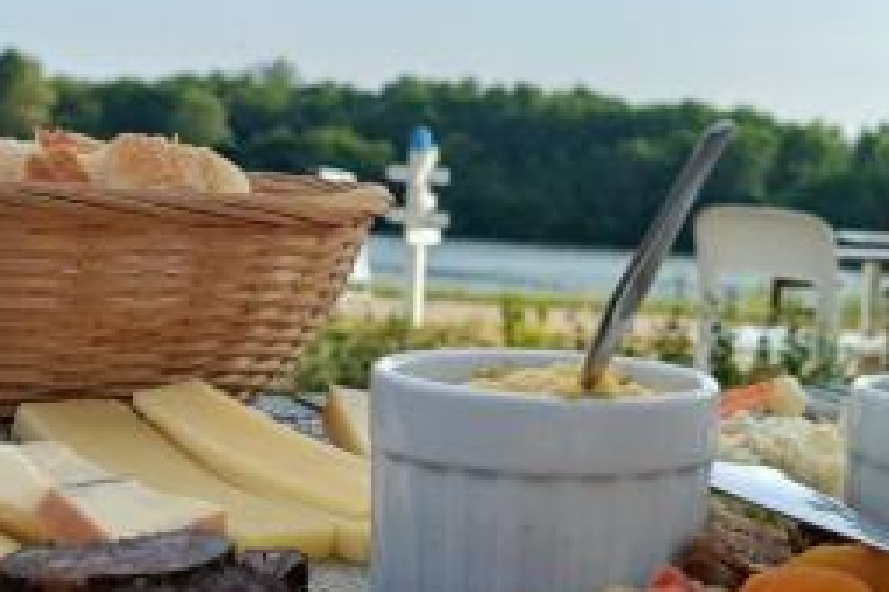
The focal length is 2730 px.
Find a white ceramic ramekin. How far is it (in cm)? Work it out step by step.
Location: (530, 481)
Endpoints: (372, 499), (708, 460)
Size in pixels = sqrt((708 - 372)^2 + (499 - 460)^2) = 338 px
Physical size ≈ 6.2 cm
Depth = focal length * physical size / size in pixels = 2730 * 6.2 / 338 = 50.1 cm
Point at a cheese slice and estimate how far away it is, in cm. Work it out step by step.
Location: (173, 471)
Endpoints: (26, 404), (334, 548)
Size in pixels = sqrt((334 - 26)^2 + (548 - 404)^2) = 340 px
Physical size ≈ 8.0 cm
Depth = focal length * physical size / size in pixels = 2730 * 8.0 / 340 = 64.2 cm
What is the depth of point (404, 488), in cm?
51.0
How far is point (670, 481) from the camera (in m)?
0.514
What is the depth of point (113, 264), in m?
0.702
